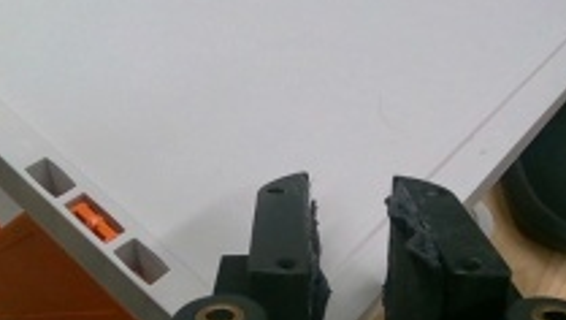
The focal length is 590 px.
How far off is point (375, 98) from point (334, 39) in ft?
0.09

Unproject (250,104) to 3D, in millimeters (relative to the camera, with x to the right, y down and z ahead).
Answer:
(-8, -14, 156)

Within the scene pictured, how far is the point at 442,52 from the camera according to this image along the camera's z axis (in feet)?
0.60

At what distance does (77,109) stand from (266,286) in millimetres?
84

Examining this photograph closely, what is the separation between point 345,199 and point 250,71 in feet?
0.18

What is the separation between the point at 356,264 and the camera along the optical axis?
4.45 inches

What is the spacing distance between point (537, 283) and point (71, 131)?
0.28m

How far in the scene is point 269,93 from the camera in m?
0.16

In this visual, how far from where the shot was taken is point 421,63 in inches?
6.96

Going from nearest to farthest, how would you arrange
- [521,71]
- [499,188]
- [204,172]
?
[204,172] < [521,71] < [499,188]

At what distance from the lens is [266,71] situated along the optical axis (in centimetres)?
16.7

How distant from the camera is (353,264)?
0.11 metres

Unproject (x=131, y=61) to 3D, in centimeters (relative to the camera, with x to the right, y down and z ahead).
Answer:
(-4.0, -2.6, 16.1)

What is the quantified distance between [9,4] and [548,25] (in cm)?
16.6

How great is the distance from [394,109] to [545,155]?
9.55 inches

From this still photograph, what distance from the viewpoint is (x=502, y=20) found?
197 millimetres

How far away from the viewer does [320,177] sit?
0.14 metres

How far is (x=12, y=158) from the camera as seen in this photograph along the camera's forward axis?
0.355ft

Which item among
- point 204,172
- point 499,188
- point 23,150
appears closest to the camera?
point 23,150

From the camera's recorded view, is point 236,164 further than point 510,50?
No

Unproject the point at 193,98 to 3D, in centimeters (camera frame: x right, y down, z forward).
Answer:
(-2.3, -1.5, 15.3)

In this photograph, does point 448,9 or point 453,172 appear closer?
point 453,172

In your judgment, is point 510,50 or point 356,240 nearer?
point 356,240
